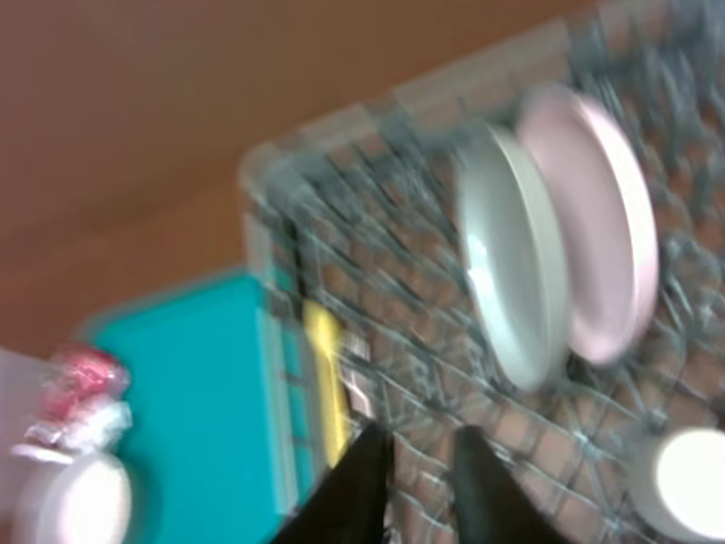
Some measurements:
Relative to where the gripper currently aims, the white cup seen at 700,488 lies 6.1in right and 5.9in down.
The approach-axis offset between the TCP and the white cup seen at 700,488 is 4.8in.
